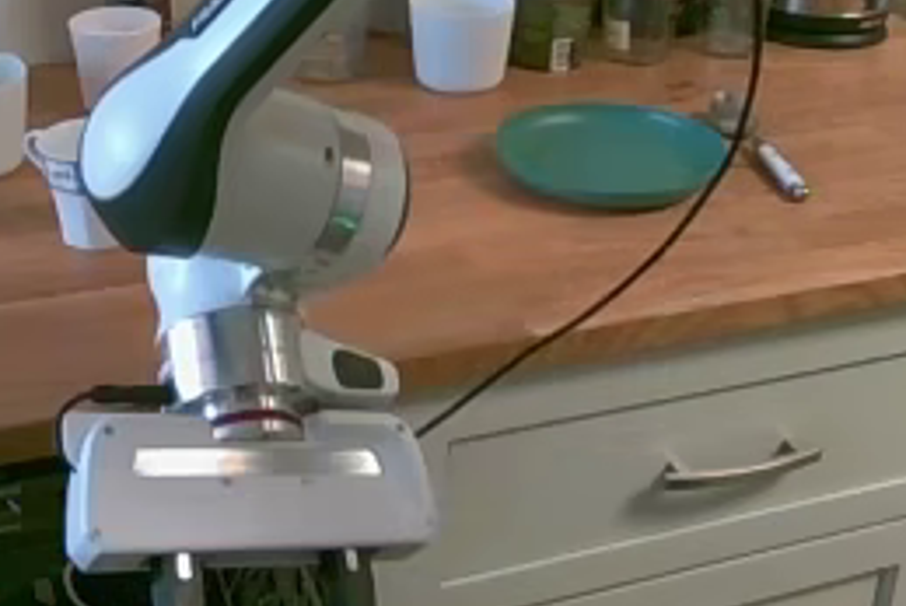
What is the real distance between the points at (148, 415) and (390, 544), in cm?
15.3
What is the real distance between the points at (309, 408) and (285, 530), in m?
0.07
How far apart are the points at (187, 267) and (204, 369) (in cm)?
6.4
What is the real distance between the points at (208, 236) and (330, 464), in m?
0.15
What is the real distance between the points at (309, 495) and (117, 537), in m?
0.11
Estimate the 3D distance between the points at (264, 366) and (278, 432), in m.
0.04
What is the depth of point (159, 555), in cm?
72.0
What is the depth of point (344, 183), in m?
0.71
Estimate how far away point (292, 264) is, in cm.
73.0
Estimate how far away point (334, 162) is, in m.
0.71
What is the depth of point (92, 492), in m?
0.69
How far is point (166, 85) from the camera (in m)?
0.67
